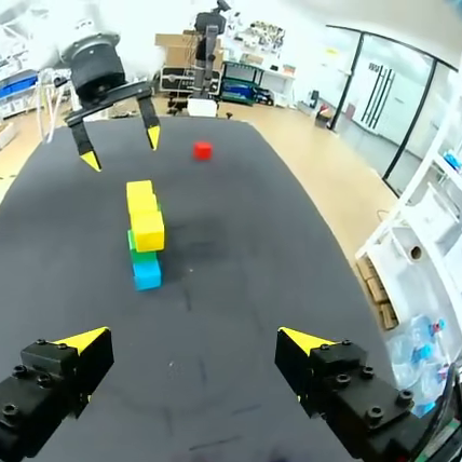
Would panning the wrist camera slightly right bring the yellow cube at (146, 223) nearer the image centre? No
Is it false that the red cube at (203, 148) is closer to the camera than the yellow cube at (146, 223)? Yes
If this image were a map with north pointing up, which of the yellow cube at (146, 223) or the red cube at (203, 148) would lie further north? The red cube
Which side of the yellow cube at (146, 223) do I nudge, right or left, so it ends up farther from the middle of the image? Right
